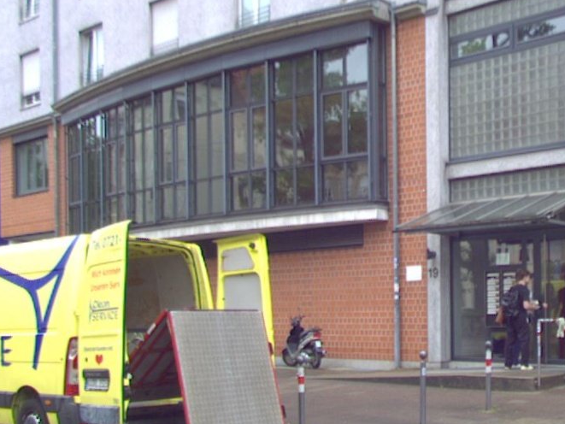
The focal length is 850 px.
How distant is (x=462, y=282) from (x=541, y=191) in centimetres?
274

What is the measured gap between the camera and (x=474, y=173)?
1660 cm

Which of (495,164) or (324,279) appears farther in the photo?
(324,279)

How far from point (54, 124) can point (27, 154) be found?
2947 millimetres

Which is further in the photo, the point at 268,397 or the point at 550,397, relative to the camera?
the point at 550,397

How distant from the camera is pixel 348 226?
1861cm

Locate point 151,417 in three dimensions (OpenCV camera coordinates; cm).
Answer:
(-146, 226, 970)

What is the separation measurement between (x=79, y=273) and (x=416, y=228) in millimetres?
8118

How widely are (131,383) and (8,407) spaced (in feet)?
6.07

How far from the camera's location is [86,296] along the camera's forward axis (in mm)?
9100

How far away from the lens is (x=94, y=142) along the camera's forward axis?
983 inches

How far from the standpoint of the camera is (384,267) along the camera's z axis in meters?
17.8

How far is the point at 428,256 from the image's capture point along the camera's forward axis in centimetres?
1680

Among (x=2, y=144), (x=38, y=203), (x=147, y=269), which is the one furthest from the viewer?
(x=2, y=144)

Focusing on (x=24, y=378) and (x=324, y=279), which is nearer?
(x=24, y=378)

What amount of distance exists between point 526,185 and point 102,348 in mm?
9788

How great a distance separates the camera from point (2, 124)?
101ft

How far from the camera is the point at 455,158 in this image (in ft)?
56.3

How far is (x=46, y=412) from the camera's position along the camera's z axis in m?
9.43

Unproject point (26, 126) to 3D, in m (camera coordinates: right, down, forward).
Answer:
(-8.05, -2.58, 28.96)

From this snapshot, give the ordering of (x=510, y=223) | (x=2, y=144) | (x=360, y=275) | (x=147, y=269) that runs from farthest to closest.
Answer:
(x=2, y=144)
(x=360, y=275)
(x=510, y=223)
(x=147, y=269)

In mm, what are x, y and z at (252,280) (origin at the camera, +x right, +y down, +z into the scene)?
(-334, 795, 10153)

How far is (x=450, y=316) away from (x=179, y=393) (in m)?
8.10
